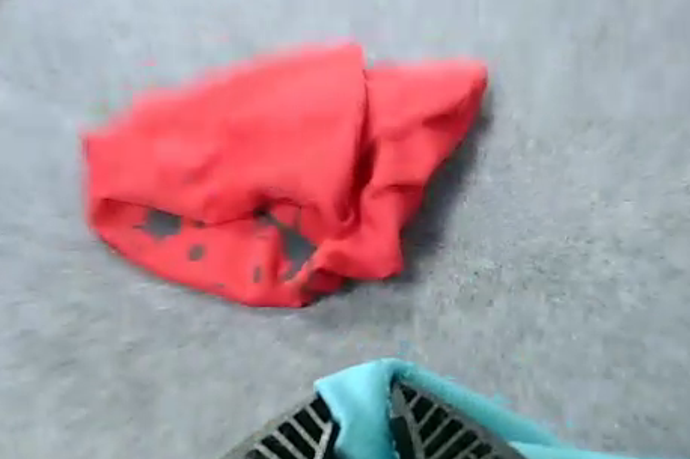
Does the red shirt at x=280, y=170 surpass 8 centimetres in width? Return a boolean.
true
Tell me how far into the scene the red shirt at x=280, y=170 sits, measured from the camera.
Somewhere near 32.7 centimetres.
